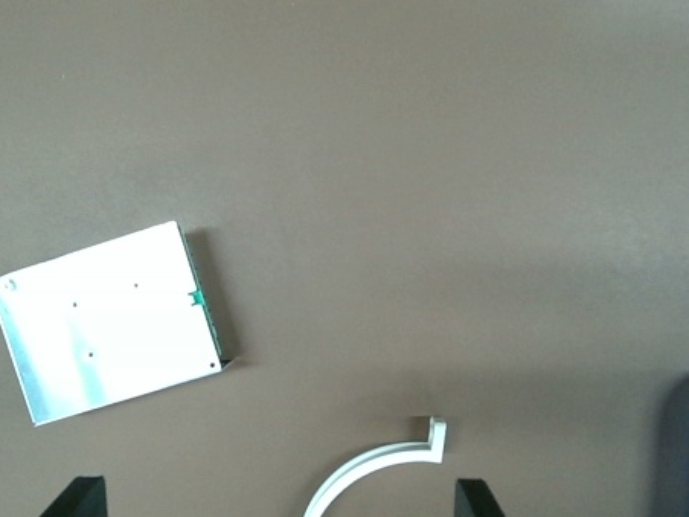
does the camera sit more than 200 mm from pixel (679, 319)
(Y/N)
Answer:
Y
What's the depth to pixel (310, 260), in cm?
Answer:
I'd say 40.1 cm.
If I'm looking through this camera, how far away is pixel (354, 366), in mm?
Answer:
401 mm from the camera.
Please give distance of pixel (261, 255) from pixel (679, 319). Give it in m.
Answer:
Close to 0.282 m.
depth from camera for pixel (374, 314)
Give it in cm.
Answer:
Looks like 40.1 cm.
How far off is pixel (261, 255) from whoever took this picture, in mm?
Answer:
Estimated at 401 mm.
